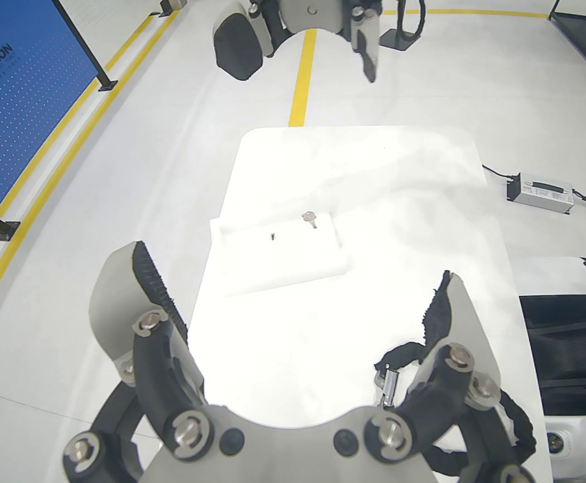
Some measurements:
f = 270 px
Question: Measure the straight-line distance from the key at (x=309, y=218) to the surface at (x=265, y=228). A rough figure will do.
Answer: The real-world distance between the key at (x=309, y=218) and the surface at (x=265, y=228) is approximately 9 cm.

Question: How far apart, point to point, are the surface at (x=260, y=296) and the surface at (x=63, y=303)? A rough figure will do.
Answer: The direct distance between the surface at (x=260, y=296) and the surface at (x=63, y=303) works out to 132 cm.

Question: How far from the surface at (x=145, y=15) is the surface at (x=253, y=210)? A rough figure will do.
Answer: The vector from the surface at (x=253, y=210) to the surface at (x=145, y=15) has a length of 347 cm.

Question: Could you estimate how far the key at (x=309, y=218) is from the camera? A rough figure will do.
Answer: The estimated depth of the key at (x=309, y=218) from the camera is 57 cm.

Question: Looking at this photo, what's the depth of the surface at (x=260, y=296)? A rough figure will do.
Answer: The surface at (x=260, y=296) has a depth from the camera of 51 cm.

